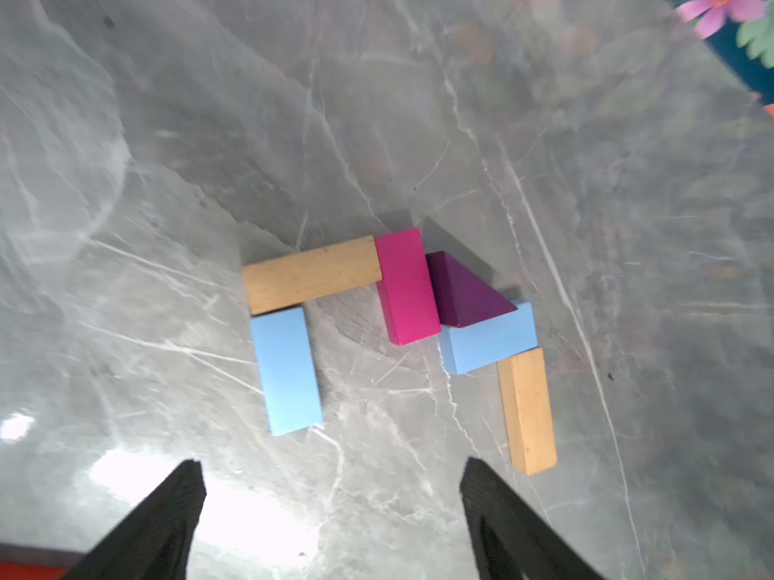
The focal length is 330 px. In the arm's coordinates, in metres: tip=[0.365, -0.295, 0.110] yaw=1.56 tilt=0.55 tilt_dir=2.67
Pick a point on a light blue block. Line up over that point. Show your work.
Light blue block: pixel (277, 329)
Spot straight below the gripper: (300, 394)
Offset right in the picture ≈ -0.012 m
Offset up in the picture ≈ 0.033 m
Picture right, in the arm's axes = (cos(yaw), sin(yaw)) = (cos(1.56), sin(1.56)) = (0.011, 1.000)
Picture up, in the arm's axes = (-sin(yaw), cos(yaw)) = (-1.000, 0.011)
Move = offset right × picture right + offset up × picture up = -0.012 × (0.011, 1.000) + 0.033 × (-1.000, 0.011) = (-0.033, -0.012) m
Goal = tip + move = (0.365, -0.295) + (-0.033, -0.012) = (0.332, -0.307) m
Length of the move = √((-0.033)² + (-0.012)²) = 0.035 m
Lined up to begin with (within 0.02 m)? 0.035 ≥ 0.02, so no
